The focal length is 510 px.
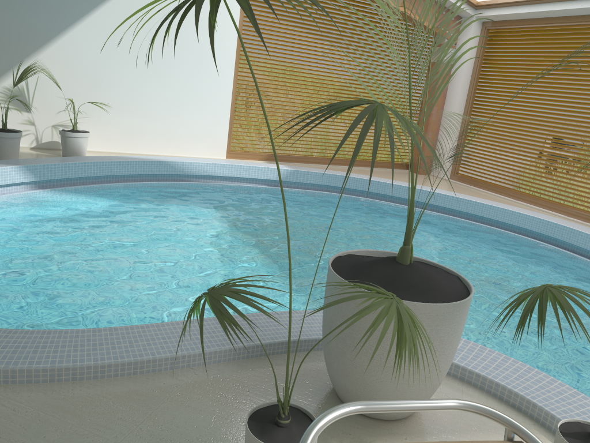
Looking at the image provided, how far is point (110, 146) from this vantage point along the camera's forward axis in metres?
8.03

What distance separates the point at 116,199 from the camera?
21.1 ft

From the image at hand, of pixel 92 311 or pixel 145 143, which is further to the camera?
pixel 145 143

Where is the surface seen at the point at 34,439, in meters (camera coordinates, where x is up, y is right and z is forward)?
(-0.82, -0.98, 1.93)

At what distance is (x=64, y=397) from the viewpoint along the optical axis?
7.19 ft

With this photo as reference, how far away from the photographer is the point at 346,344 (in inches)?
86.5

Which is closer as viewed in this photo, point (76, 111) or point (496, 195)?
point (76, 111)

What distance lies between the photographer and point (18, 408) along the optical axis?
2084mm

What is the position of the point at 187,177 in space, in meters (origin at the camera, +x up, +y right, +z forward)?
(0.68, -1.68, 7.99)

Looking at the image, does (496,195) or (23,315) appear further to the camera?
(496,195)

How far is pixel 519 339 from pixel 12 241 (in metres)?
4.37

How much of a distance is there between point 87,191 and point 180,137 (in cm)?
222

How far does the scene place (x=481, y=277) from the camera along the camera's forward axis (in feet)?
17.6

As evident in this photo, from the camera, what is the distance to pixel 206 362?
2.57m

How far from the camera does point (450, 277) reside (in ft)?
7.80

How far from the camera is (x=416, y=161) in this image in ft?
34.3

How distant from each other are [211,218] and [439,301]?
14.3ft

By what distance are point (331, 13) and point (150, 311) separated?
7.56 metres

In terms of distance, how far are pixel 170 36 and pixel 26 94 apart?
2.28 meters

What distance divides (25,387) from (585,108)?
851cm

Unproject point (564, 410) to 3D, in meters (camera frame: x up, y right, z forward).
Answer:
(-0.91, 1.30, 2.46)

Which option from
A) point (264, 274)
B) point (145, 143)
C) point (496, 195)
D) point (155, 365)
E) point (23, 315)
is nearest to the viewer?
point (155, 365)

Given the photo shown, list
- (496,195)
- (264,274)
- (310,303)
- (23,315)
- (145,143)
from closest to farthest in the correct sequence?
1. (23,315)
2. (310,303)
3. (264,274)
4. (145,143)
5. (496,195)
